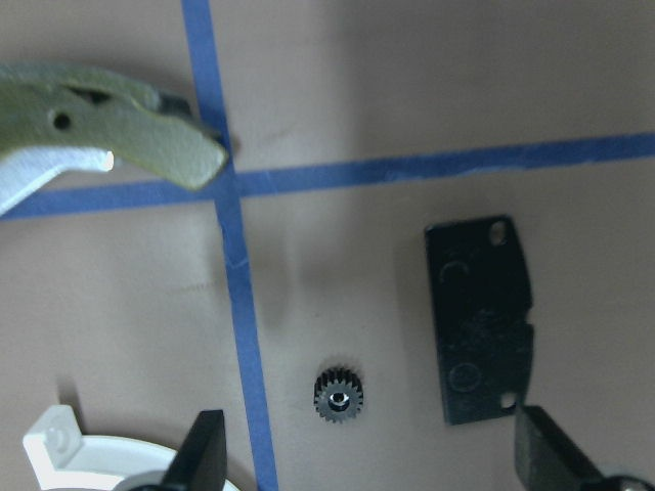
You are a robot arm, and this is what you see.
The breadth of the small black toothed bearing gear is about 0.021 meters.
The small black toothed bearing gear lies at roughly 0.203 meters from the camera.
